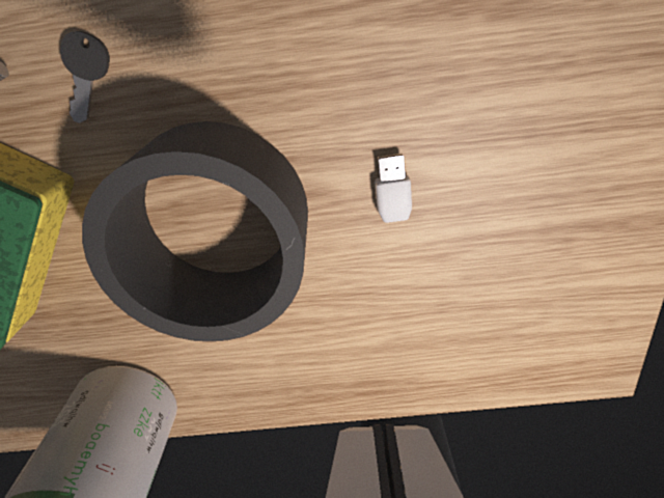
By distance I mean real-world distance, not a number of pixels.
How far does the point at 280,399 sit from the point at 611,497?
2003mm

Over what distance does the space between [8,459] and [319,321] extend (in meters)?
1.85

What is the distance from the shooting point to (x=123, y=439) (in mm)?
242

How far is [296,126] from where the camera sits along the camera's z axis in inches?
8.25

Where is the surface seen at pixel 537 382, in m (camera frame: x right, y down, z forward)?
(0.140, 0.090, 0.296)

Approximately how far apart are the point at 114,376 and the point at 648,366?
62.81 inches

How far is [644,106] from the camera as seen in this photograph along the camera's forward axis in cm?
20.7

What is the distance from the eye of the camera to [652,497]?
5.624 ft

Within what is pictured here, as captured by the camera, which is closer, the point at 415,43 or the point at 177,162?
the point at 177,162

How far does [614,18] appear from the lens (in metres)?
0.19

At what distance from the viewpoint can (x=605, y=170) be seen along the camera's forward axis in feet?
0.73

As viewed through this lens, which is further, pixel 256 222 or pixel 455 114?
pixel 256 222

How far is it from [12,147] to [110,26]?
8.0 cm

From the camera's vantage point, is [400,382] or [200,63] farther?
[400,382]

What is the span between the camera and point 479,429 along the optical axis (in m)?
1.50

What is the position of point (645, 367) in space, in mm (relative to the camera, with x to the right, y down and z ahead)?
(981, 371, 1368)

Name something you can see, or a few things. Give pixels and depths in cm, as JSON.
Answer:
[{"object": "plug", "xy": [393, 189], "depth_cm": 21.5}, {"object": "key", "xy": [83, 68], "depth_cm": 19.3}, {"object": "can", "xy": [103, 439], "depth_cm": 23.6}]

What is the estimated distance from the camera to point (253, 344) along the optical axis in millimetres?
277
